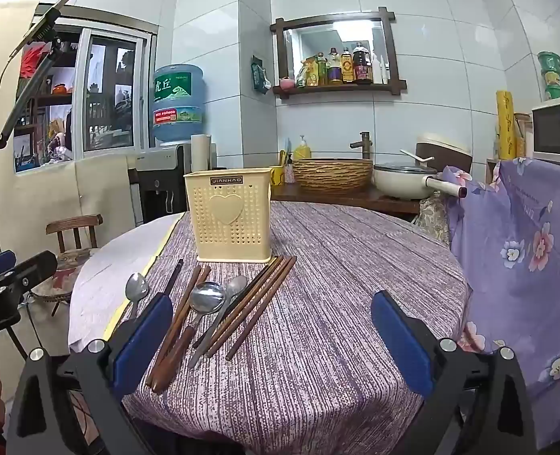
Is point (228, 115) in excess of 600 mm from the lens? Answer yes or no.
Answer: Yes.
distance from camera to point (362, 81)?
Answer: 1061 mm.
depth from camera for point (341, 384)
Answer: 172 mm.
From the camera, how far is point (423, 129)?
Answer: 1096 mm.
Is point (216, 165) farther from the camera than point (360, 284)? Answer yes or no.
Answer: Yes.
